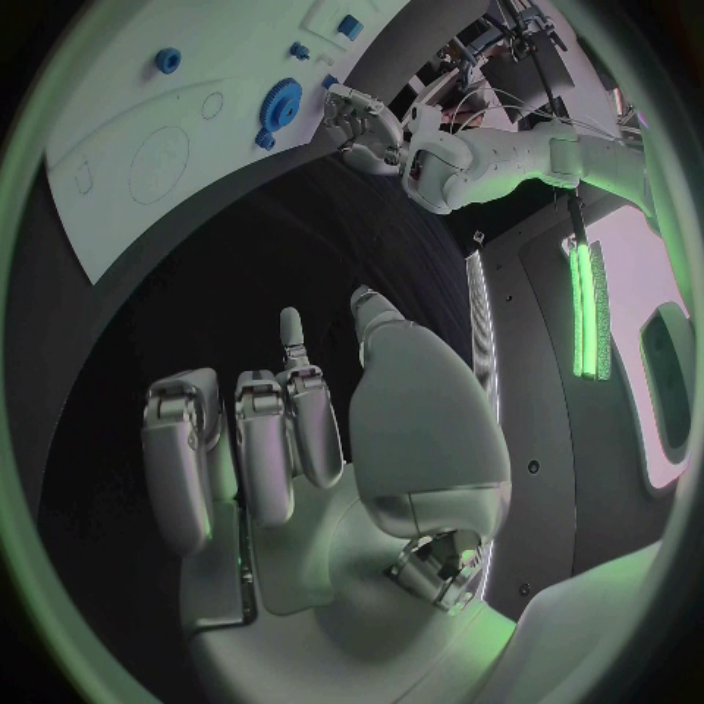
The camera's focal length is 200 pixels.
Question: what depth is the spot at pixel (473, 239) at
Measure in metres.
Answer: 2.54 meters

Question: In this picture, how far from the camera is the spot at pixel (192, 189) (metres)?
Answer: 0.16 meters

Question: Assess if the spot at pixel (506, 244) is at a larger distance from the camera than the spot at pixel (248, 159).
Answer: yes

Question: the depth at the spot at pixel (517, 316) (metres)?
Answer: 1.54 meters

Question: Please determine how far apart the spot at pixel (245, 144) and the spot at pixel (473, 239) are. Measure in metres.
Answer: 3.39 meters

